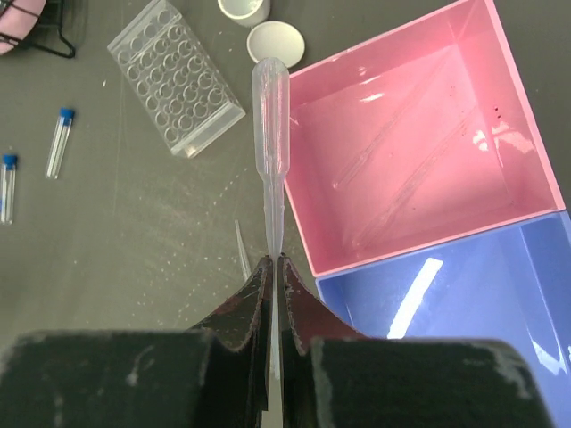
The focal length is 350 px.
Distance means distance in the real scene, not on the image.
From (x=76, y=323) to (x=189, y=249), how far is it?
18.6cm

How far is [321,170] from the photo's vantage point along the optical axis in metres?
0.33

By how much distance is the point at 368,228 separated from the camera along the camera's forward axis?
1.036ft

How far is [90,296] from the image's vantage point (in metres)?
0.41

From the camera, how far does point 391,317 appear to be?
0.32 m

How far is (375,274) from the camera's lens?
316 mm

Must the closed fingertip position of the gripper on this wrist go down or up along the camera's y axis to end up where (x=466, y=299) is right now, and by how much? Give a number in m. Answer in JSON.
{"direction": "down", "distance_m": 0.050}

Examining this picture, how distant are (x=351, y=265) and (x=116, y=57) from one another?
0.30 m

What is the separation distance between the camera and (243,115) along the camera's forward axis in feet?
1.13

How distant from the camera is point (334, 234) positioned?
1.063 feet

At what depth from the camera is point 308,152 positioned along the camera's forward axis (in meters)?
0.33

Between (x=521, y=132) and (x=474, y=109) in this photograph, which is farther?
(x=474, y=109)

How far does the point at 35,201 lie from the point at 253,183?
0.29 m

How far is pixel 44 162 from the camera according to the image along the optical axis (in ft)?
1.38

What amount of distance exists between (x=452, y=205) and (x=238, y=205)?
19.8 centimetres

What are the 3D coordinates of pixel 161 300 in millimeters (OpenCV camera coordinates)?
(-136, 93, 385)

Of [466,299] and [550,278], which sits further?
[466,299]

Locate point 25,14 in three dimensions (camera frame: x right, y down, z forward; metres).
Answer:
(-0.272, -0.212, 0.363)

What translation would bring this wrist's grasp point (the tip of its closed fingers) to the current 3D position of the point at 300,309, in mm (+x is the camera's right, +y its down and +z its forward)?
(7, 3, -60)

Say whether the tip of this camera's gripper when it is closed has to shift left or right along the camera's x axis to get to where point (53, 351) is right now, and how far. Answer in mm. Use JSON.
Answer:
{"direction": "left", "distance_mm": 18}

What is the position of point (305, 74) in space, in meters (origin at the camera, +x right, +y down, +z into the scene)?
(0.015, -0.106, 0.259)

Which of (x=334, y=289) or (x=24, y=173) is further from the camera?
(x=24, y=173)

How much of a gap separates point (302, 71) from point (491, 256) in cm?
21.4

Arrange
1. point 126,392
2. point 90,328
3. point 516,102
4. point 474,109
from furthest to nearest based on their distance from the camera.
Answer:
point 90,328 → point 474,109 → point 516,102 → point 126,392

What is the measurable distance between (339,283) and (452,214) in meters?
0.12

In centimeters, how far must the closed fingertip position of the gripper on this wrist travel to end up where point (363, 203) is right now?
18.6

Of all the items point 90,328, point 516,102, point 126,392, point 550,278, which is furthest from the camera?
point 90,328
